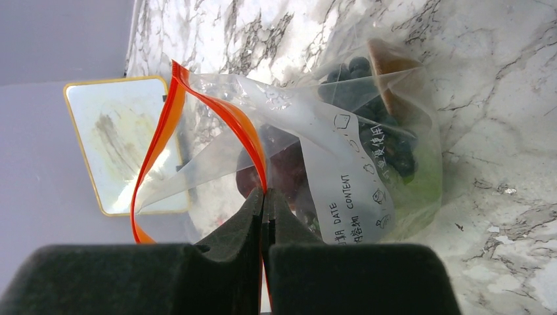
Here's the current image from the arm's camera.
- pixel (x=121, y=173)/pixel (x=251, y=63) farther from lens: Pixel (x=121, y=173)
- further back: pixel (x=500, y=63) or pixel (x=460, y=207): Pixel (x=460, y=207)
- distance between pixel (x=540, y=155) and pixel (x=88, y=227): 76.6 cm
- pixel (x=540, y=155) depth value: 20.6 cm
